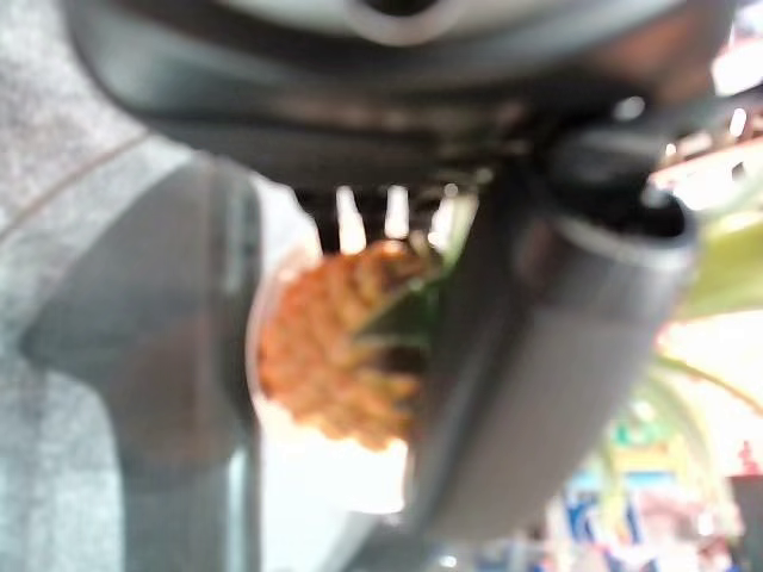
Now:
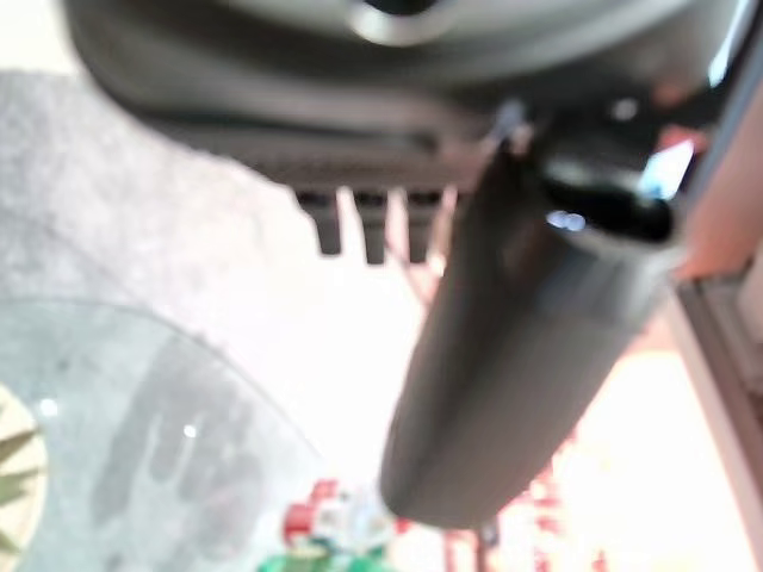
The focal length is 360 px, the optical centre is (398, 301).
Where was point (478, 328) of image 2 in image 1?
on the gripper
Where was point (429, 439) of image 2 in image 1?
on the gripper
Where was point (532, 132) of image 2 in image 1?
on the gripper
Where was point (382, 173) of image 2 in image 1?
on the gripper
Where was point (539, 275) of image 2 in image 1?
on the gripper
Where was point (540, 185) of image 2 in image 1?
on the gripper
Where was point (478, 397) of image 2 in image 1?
on the gripper
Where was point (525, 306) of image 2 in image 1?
on the gripper
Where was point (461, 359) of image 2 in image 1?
on the gripper
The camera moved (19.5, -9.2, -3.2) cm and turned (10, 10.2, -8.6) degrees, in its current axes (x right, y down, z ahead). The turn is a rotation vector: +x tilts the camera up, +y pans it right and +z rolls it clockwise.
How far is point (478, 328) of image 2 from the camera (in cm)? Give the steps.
In image 1: it moves with the camera, so can't triangulate
Depth by eye ≈ 6.9 cm
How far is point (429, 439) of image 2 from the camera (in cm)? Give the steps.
In image 1: it moves with the camera, so can't triangulate
Depth by eye ≈ 9.0 cm
